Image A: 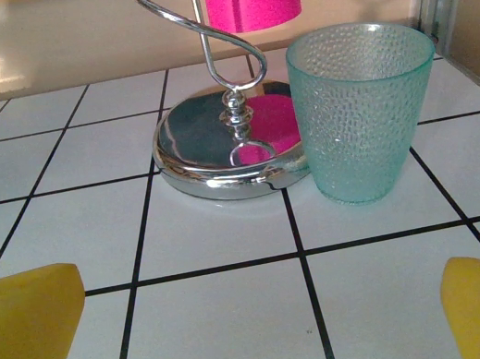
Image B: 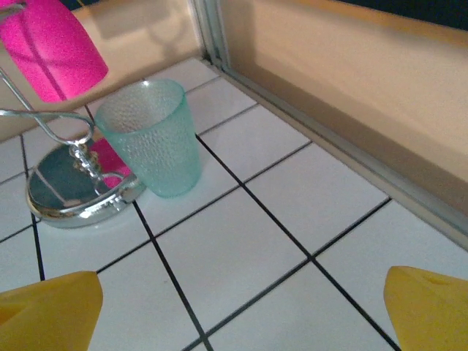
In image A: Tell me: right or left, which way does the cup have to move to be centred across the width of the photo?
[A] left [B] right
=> A
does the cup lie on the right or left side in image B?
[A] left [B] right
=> A
